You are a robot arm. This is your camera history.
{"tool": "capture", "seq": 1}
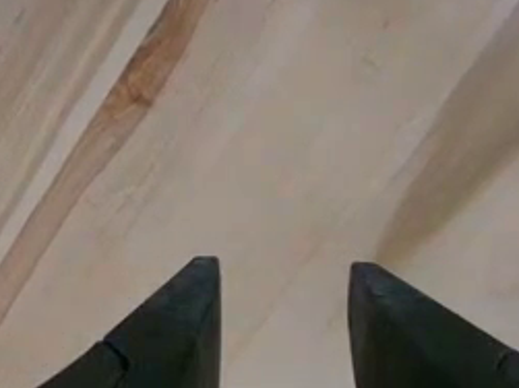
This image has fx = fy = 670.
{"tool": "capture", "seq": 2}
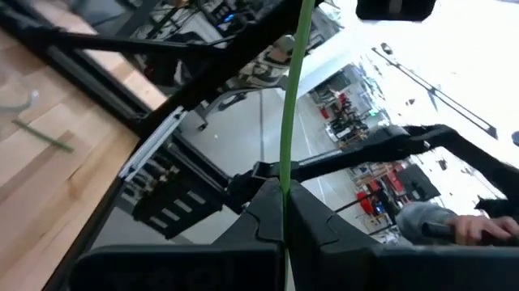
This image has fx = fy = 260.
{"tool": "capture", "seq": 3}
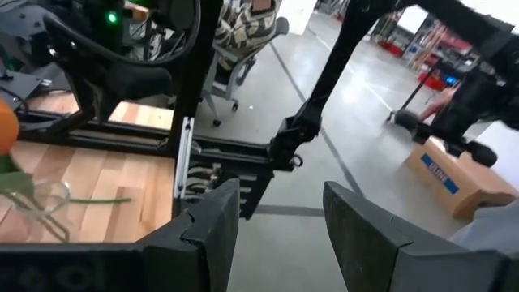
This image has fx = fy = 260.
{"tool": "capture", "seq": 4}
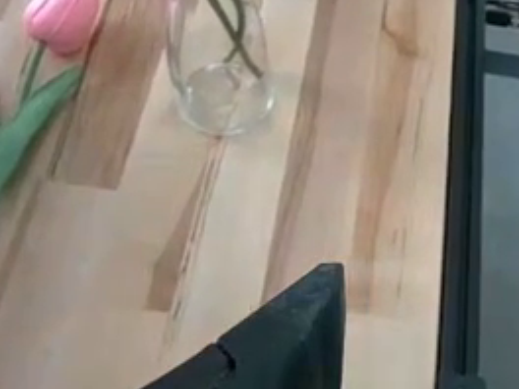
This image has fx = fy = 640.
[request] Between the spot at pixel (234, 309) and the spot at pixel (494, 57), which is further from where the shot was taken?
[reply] The spot at pixel (494, 57).
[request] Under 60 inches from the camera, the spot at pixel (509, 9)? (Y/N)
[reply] Y
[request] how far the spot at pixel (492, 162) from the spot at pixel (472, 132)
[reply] About 40 inches, straight-line.
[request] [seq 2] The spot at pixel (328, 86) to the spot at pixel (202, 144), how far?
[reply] Looks like 156 inches.
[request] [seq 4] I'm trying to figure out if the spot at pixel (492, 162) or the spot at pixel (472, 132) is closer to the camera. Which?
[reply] The spot at pixel (472, 132) is nearer.
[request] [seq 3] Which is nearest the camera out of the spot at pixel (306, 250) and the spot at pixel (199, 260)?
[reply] The spot at pixel (199, 260).
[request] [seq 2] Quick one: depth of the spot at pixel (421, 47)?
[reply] I'd say 173 inches.
